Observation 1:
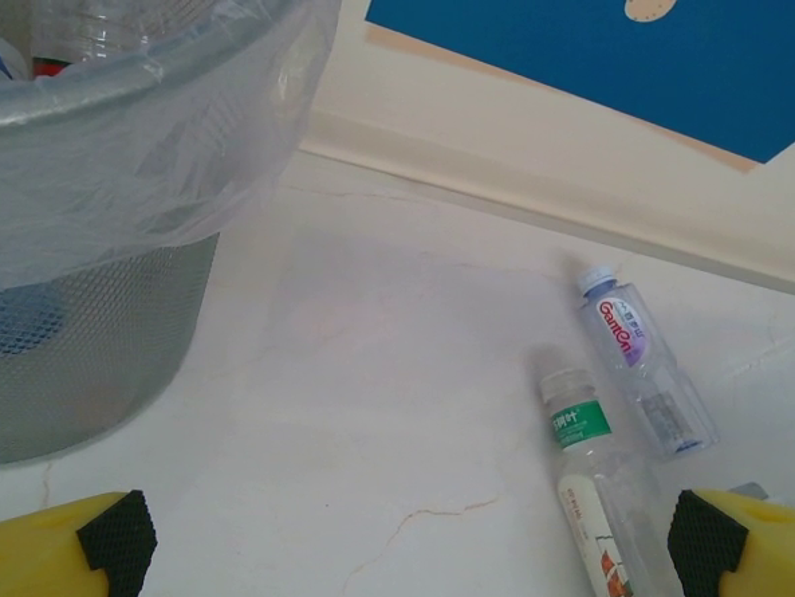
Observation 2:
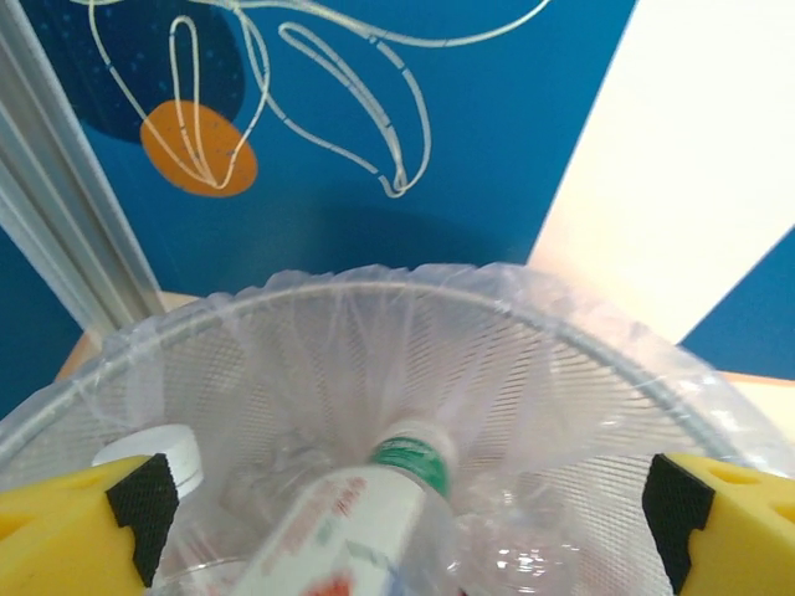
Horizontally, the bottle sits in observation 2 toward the left.
